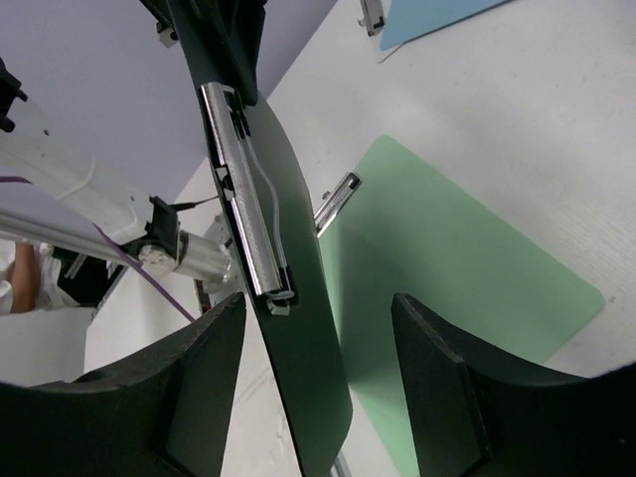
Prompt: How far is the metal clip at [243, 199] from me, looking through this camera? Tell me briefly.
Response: 14.0 cm.

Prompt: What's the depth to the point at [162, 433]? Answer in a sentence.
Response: That's 7.3 cm.

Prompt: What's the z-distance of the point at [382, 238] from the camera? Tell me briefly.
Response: About 42.9 cm.

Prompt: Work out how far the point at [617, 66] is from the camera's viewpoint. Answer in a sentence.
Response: It's roughly 31.4 cm from the lens.

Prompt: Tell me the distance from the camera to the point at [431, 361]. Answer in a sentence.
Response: The depth is 9.7 cm.

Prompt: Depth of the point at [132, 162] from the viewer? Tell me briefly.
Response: About 78.5 cm from the camera.

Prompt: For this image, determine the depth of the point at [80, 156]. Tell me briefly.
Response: Depth: 42.9 cm.

